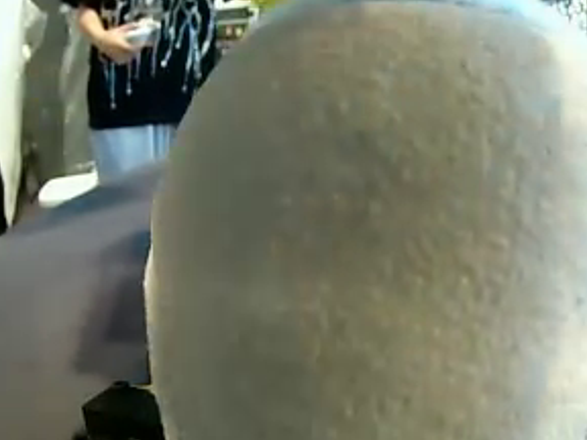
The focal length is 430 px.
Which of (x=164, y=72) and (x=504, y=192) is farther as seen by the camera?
(x=164, y=72)

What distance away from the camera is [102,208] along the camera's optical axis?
0.39m

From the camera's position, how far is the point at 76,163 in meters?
2.52

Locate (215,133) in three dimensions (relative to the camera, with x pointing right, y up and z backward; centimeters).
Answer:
(-1.1, 1.2, -5.7)

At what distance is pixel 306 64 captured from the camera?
0.167ft

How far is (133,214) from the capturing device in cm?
36.4

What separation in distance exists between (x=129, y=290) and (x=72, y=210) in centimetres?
19.4

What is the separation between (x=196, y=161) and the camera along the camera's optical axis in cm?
5.9

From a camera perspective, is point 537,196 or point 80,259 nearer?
point 537,196

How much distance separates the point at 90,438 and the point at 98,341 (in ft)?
0.42

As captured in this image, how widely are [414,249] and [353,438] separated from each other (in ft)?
0.08

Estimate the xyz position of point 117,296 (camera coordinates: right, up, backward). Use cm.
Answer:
(-10.3, -4.3, -23.1)

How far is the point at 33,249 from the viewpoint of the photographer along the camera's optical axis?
29.7 centimetres

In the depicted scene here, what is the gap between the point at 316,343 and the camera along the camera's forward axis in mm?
49

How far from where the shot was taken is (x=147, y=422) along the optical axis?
77 millimetres

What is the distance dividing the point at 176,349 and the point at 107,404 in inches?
1.63

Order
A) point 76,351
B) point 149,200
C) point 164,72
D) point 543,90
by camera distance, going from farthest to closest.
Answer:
point 164,72, point 149,200, point 76,351, point 543,90

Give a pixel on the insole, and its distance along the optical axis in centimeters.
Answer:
[394, 257], 4.8 centimeters
